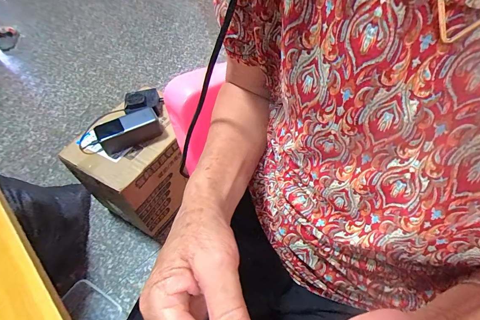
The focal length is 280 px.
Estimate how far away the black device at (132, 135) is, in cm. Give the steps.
Edge pixels: (98, 142), (157, 117)
Physical size ≈ 14.7 cm
Size in pixels = √((157 − 98)² + (142 − 117)²) = 64 px
Depth = focal length × physical size ÷ size in pixels = 280 × 14.7 ÷ 64 = 64.3 cm
